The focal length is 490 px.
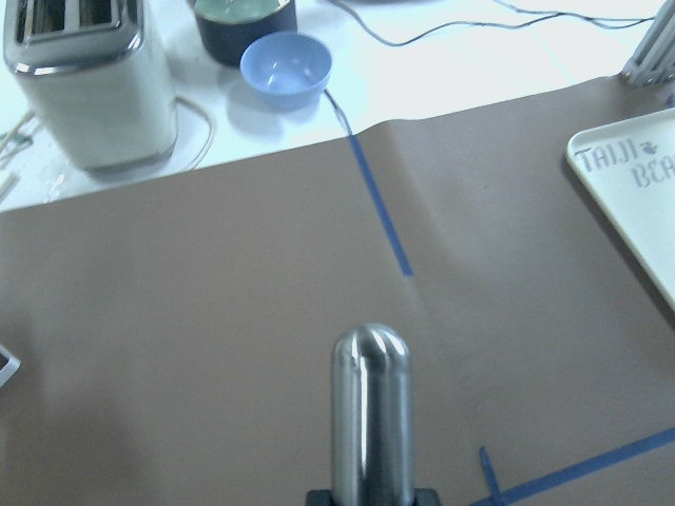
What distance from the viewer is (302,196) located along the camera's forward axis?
1.822 ft

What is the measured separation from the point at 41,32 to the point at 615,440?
0.664m

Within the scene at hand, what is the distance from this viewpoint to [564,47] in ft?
2.326

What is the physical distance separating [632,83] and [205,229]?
548 mm

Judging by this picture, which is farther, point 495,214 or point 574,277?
point 495,214

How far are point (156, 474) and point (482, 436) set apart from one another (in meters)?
0.272

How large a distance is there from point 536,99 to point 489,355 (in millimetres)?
365

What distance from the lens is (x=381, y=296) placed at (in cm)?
48.8

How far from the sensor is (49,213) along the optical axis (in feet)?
1.770

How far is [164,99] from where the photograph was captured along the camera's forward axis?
0.573 m

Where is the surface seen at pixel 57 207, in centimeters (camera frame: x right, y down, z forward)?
(-31.1, -5.4, 54.3)

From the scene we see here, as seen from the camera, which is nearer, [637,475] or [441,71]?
[637,475]

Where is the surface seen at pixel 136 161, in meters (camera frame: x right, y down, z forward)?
(-0.245, -0.115, 0.598)

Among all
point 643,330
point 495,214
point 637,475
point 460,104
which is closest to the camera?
point 637,475

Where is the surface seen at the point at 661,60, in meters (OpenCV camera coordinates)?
(0.382, -0.231, 0.575)

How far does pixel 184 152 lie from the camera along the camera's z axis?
0.615 m

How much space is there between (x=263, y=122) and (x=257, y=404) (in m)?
0.370

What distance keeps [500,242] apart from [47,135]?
0.576m

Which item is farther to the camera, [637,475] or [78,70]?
[78,70]

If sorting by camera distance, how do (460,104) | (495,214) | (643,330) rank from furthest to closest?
1. (460,104)
2. (495,214)
3. (643,330)

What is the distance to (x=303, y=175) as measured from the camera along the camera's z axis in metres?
0.572

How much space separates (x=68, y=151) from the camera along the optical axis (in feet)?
1.856

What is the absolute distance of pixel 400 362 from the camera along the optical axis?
0.423 feet
